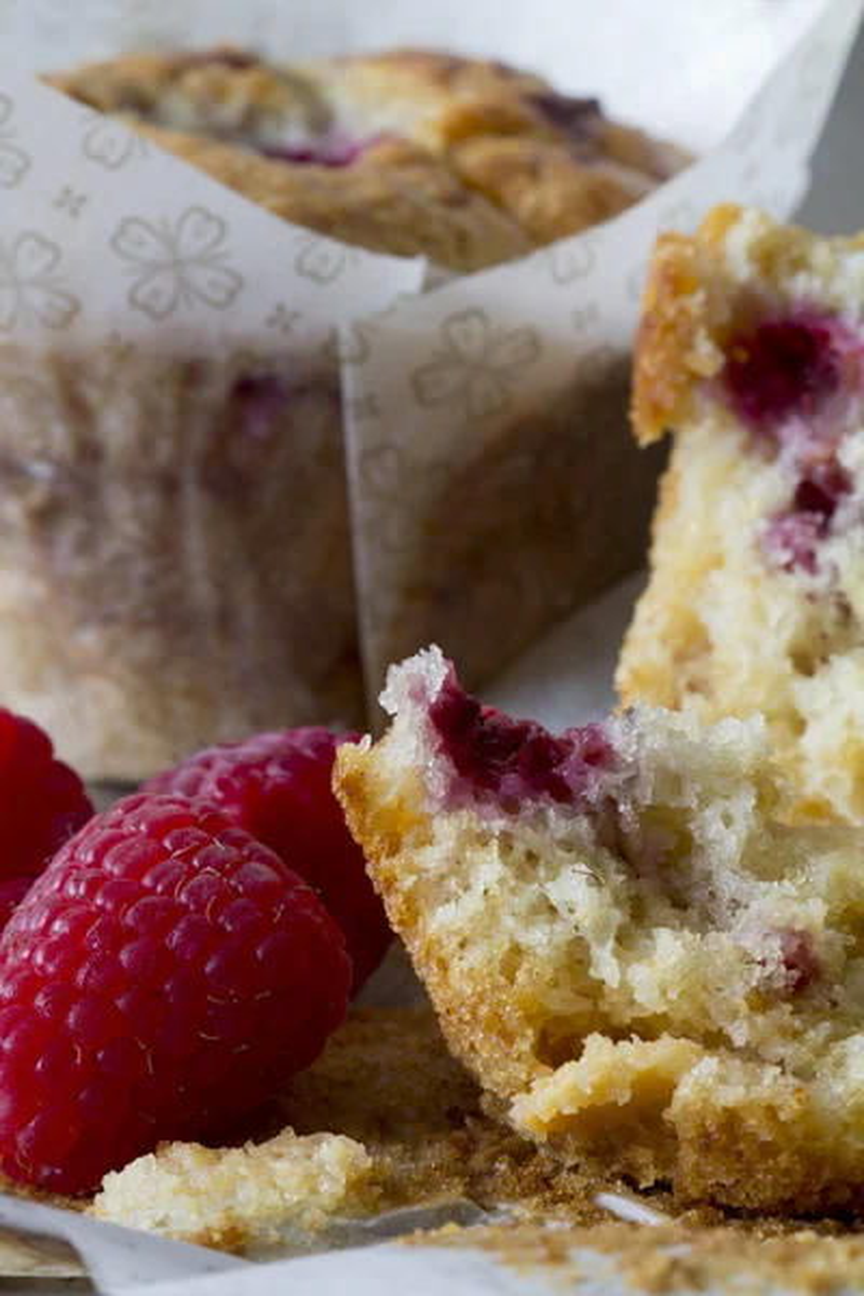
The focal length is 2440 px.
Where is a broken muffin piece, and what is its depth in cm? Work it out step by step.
Location: (245, 1191)
Edges: (93, 1202), (376, 1182)
Span in the image = sqrt((376 - 93)^2 + (1202 - 1182)^2) = 284 px
Physical span ≈ 1.7 cm
Depth = focal length * physical span / span in the image = 2440 * 1.7 / 284 = 14.6 cm
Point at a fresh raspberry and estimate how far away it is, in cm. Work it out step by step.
Location: (294, 824)
Edges: (230, 744), (389, 940)
Span in the image = sqrt((389 - 230)^2 + (940 - 744)^2) = 252 px
Physical span ≈ 1.9 cm
Depth = focal length * physical span / span in the image = 2440 * 1.9 / 252 = 18.4 cm
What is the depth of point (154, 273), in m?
0.208
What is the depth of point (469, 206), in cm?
22.8
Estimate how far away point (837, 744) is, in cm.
18.4
